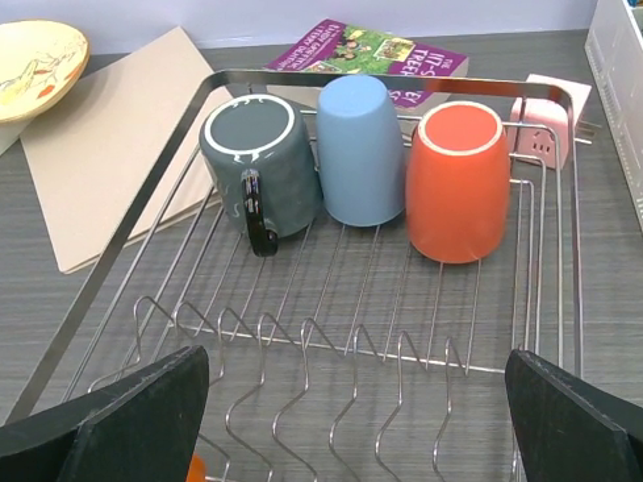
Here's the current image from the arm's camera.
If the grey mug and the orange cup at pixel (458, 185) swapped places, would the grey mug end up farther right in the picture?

yes

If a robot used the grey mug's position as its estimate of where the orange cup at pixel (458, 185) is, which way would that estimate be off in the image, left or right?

left

